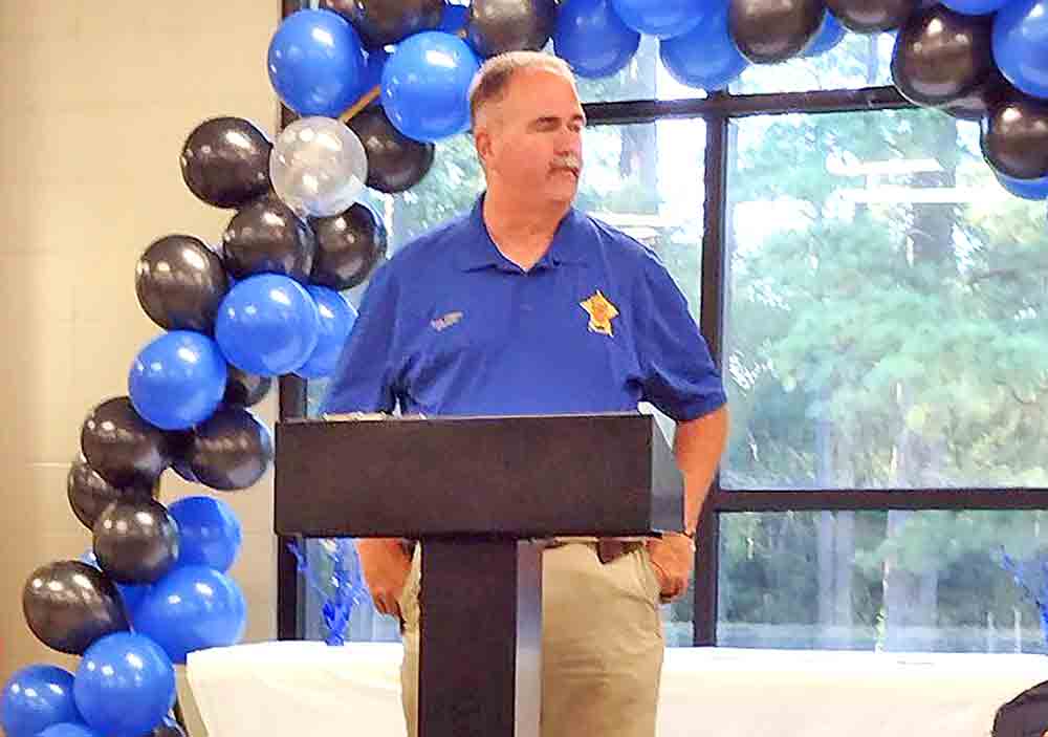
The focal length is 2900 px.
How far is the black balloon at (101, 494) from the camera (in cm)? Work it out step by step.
Endpoints: (71, 462), (108, 505)
True span ≈ 12.2 cm
Span in the image = sqrt((108 - 71)^2 + (505 - 462)^2) = 57 px
Depth = focal length * true span / span in the image = 2900 * 12.2 / 57 = 620.7 cm
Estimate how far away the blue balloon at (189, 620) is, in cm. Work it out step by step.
Endpoints: (131, 614), (247, 614)
True span ≈ 24.4 cm
Span in the image = 247 - 131 = 116 px
Depth = focal length * true span / span in the image = 2900 * 24.4 / 116 = 610.0 cm
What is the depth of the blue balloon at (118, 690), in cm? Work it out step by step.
Endpoints: (124, 632), (124, 736)
True span ≈ 21.7 cm
Span in the image = 736 - 632 = 104 px
Depth = focal length * true span / span in the image = 2900 * 21.7 / 104 = 605.1 cm
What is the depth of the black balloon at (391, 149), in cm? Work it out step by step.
Endpoints: (348, 122), (425, 176)
True span ≈ 20.2 cm
Span in the image = sqrt((425 - 348)^2 + (176 - 122)^2) = 94 px
Depth = focal length * true span / span in the image = 2900 * 20.2 / 94 = 623.2 cm
